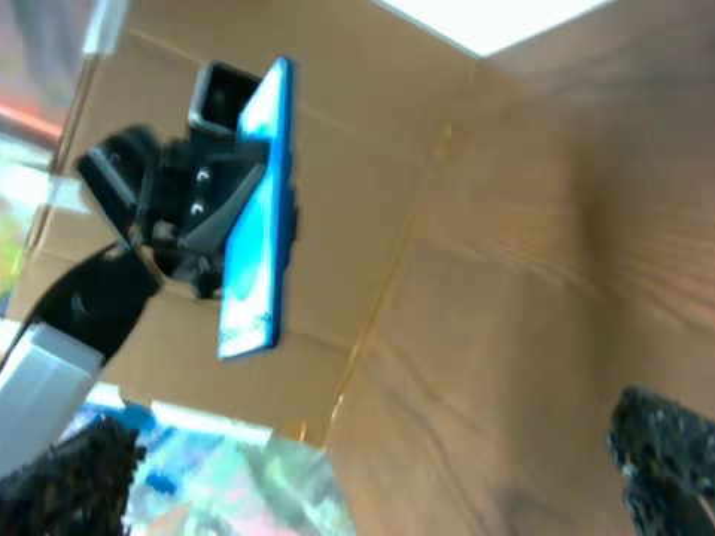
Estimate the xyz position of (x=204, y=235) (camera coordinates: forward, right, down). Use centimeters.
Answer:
(27.9, -8.9, -1.9)

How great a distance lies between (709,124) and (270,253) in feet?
1.314

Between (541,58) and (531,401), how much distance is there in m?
0.496

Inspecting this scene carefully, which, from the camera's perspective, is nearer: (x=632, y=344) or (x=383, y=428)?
(x=632, y=344)

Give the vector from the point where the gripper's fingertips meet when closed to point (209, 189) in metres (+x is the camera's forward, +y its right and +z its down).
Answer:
(0.186, -0.085, -0.080)

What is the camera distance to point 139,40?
752 millimetres

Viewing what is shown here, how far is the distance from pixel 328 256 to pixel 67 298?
0.603 metres

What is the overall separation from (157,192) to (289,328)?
64.3cm

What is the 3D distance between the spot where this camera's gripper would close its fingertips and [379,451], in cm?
68.8

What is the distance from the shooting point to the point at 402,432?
2.272 feet

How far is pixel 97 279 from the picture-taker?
327 millimetres

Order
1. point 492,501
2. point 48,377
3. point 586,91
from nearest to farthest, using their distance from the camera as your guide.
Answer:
point 48,377 → point 492,501 → point 586,91

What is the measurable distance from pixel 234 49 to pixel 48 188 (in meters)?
0.376

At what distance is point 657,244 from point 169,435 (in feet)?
2.772

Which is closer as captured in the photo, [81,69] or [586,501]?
[586,501]

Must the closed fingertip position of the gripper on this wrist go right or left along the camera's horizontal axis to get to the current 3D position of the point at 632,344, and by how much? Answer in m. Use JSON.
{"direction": "right", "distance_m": 0.230}

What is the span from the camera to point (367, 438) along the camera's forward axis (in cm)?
78.4

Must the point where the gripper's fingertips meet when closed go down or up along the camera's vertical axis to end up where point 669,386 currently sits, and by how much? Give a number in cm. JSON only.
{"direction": "down", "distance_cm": 5.4}

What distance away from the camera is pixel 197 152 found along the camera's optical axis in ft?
0.965

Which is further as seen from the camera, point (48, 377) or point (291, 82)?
point (48, 377)

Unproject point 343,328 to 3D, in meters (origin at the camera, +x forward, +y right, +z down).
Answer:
(0.942, -0.028, 0.117)

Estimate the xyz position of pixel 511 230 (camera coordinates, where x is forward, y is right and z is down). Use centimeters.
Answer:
(62.0, 19.7, -4.9)

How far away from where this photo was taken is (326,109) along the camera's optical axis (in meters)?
0.846

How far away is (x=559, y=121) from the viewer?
1.990 ft

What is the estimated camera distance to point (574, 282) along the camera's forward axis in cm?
48.7

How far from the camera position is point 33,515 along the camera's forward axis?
2.73 inches

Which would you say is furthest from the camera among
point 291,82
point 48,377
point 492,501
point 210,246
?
point 492,501
